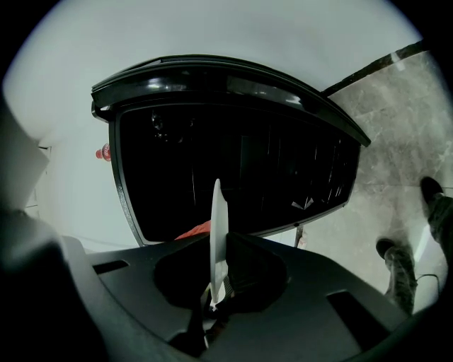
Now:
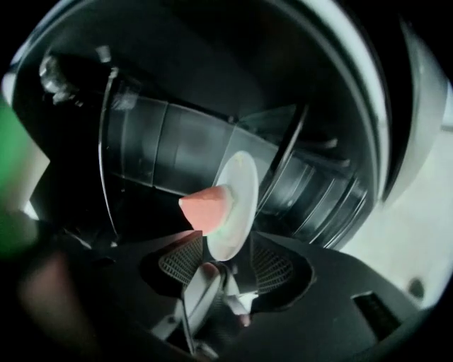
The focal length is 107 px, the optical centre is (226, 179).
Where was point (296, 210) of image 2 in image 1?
[301, 176]
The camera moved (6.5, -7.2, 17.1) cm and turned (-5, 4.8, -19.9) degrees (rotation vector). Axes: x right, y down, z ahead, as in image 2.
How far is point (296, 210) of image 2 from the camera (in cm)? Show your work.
Same point in image 1: (301, 176)
Lens distortion: too large to triangulate
Estimated depth ~ 45.9 cm
